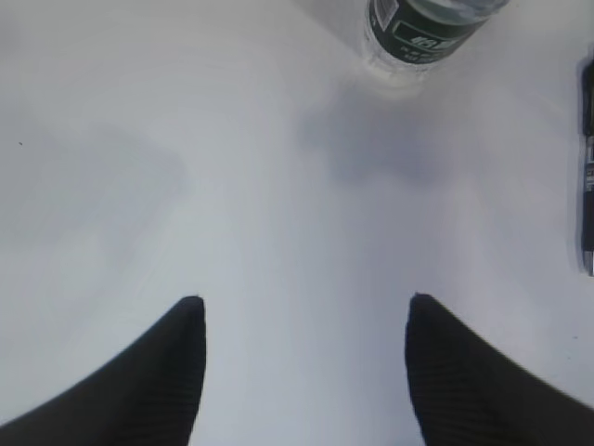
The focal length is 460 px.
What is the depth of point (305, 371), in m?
0.273
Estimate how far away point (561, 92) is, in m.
0.283
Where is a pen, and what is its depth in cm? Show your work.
Pixel: (588, 73)
Opposite edges: (587, 65), (587, 272)
Span in the image = 272 − 65 = 207 px
Actual span ≈ 12.7 cm
Distance = focal length × actual span ÷ span in the image = 460 × 12.7 ÷ 207 = 28.2 cm
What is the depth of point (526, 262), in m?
0.281
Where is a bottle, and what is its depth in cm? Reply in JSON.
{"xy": [411, 34], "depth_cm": 21.9}
